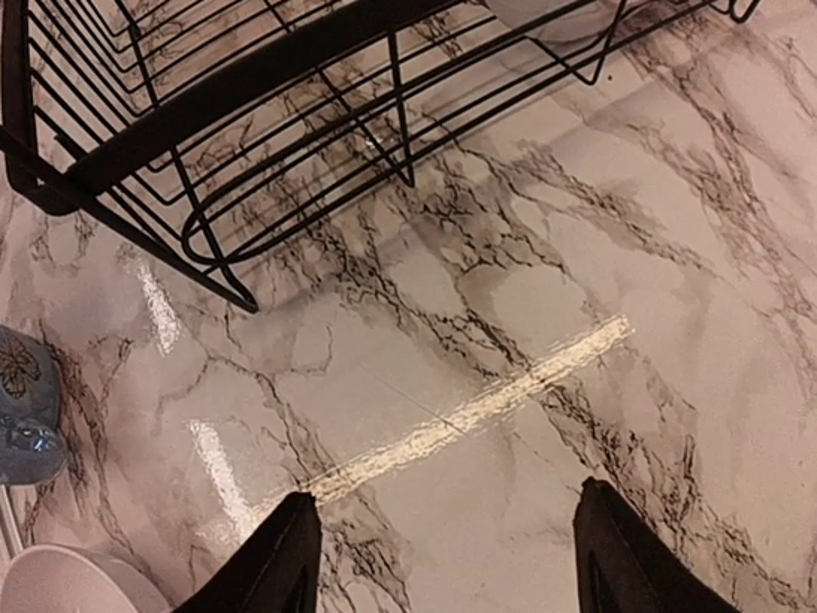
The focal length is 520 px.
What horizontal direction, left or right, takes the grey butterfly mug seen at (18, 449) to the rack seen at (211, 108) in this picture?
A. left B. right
B
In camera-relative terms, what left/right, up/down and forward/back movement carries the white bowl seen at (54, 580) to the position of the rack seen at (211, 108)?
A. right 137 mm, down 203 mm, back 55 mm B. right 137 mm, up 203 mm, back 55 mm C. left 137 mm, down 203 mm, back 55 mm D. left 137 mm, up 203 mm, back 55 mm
B
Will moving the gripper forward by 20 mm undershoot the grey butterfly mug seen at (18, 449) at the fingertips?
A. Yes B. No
A
